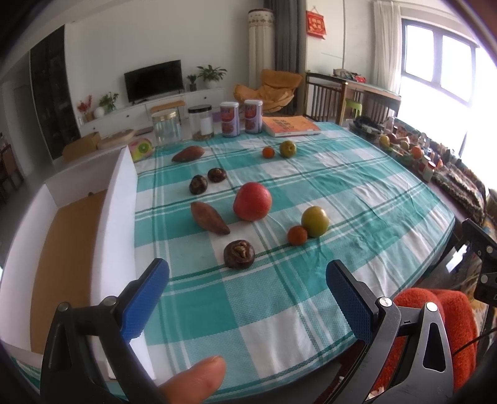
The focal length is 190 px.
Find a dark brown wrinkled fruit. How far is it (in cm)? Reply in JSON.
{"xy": [239, 254], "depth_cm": 26.3}
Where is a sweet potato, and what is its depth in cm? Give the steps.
Position in the image: (208, 217)
Opposite edges: (200, 227), (217, 211)
Size in the image = √((217 - 200)² + (227 - 211)²) = 23 px
Actual size ≈ 3.9 cm
Distance from the camera = focal length × actual size / size in the image = 190 × 3.9 / 23 = 32.2 cm
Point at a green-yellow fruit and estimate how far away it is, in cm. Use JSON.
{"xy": [314, 221], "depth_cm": 29.5}
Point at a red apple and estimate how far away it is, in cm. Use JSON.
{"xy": [252, 201], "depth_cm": 30.9}
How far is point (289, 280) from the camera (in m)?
0.25
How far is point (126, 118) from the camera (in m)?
2.19
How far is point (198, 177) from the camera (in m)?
0.40
